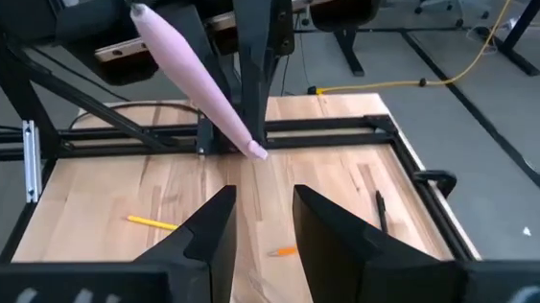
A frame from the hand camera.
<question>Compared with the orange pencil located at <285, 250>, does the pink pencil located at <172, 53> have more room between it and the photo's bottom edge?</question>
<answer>Yes</answer>
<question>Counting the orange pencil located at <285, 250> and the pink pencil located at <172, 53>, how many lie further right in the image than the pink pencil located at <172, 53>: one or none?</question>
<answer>One</answer>
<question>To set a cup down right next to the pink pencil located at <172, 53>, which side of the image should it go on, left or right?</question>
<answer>Left</answer>
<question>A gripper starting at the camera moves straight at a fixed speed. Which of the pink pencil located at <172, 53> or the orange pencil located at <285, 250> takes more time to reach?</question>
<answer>The orange pencil</answer>
